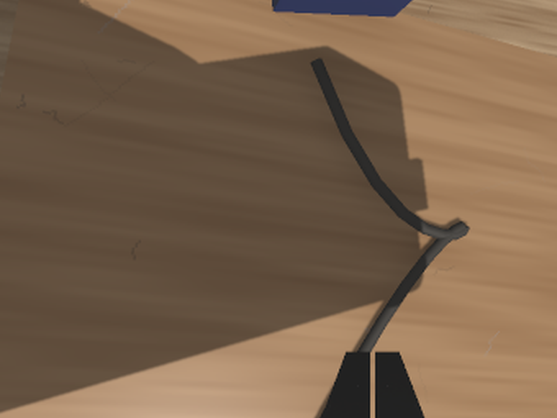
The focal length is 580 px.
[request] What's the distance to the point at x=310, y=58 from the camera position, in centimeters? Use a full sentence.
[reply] The distance from the camera to the point at x=310, y=58 is 18.6 centimeters.
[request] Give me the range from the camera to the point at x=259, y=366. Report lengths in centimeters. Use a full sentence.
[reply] The camera is separated from the point at x=259, y=366 by 17.7 centimeters.
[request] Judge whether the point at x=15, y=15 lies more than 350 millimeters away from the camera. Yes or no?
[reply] No
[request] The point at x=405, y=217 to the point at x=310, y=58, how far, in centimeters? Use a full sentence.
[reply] A straight line from the point at x=405, y=217 to the point at x=310, y=58 would be 6.0 centimeters long.
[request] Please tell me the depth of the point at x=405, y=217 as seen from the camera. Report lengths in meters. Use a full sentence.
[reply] The point at x=405, y=217 appears at a camera distance of 0.186 meters.
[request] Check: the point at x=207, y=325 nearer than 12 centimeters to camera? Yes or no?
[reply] No
